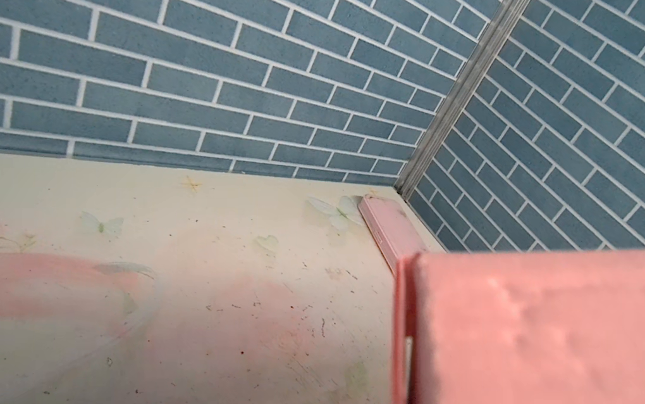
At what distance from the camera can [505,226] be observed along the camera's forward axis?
2.698 feet

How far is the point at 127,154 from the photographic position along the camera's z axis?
667 millimetres

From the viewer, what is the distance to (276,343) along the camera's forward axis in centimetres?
50.1

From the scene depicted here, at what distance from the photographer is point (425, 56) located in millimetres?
816

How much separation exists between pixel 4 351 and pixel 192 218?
0.802 ft

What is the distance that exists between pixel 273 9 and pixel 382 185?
0.486 metres

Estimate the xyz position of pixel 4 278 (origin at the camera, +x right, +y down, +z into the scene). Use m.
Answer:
(-0.279, 0.065, 0.445)

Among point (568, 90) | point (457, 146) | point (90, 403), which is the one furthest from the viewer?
point (457, 146)

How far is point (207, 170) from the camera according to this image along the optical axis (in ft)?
2.444

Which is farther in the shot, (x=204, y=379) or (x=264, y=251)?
(x=264, y=251)

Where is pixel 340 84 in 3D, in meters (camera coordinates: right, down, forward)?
(0.037, -0.188, 0.758)

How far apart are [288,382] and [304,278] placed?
15.9cm

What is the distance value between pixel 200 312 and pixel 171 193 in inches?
7.61

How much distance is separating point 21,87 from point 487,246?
2.540ft

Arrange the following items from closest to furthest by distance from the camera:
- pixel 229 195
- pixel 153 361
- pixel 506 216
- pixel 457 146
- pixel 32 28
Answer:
pixel 153 361
pixel 32 28
pixel 229 195
pixel 506 216
pixel 457 146

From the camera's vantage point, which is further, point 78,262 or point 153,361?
point 78,262

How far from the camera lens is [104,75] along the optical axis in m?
0.587

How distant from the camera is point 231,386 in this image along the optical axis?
1.447 feet

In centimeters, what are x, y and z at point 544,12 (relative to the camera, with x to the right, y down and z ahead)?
(43.1, -34.3, 77.0)

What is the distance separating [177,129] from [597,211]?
2.299 feet

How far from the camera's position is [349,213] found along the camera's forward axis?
2.585 feet

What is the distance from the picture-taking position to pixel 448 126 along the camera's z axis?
0.935 metres

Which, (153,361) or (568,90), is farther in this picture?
(568,90)
